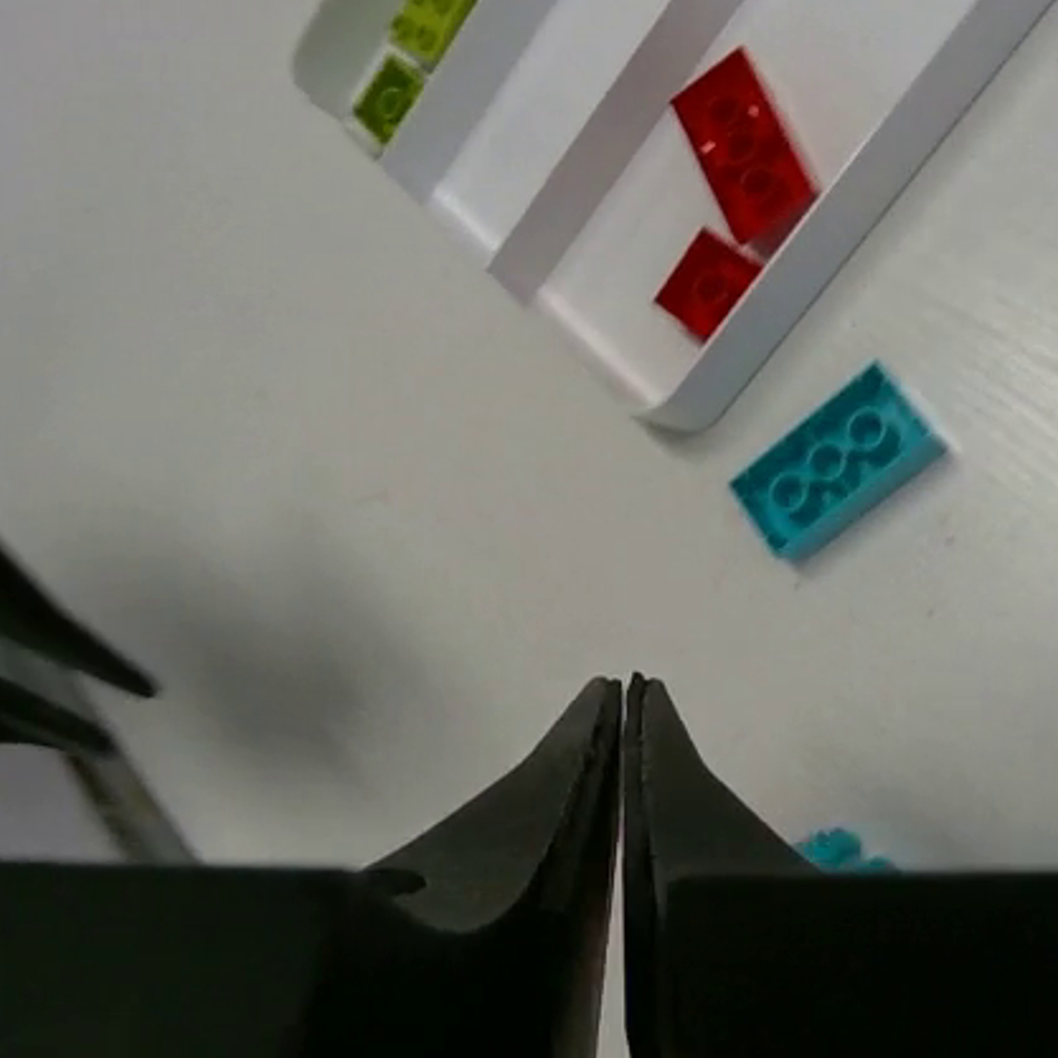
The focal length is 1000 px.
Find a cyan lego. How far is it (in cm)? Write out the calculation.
Pixel: (838, 463)
Edge pixels: (755, 525), (912, 405)
Size in the image = sqrt((912 - 755)^2 + (525 - 405)^2) = 198 px
Physical size ≈ 6.4 cm
Distance = focal length * physical size / size in the image = 1000 * 6.4 / 198 = 32.3 cm
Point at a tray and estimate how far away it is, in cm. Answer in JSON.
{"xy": [617, 150], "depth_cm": 38.1}
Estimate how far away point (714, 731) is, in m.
0.357
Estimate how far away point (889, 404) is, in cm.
31.9
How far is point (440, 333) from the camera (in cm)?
43.2
